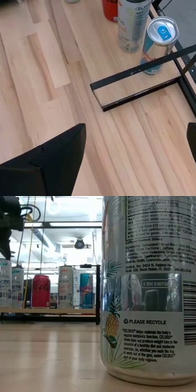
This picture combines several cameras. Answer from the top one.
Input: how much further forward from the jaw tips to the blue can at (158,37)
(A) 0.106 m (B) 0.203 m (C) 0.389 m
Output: B
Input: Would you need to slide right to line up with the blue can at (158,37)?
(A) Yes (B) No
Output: A
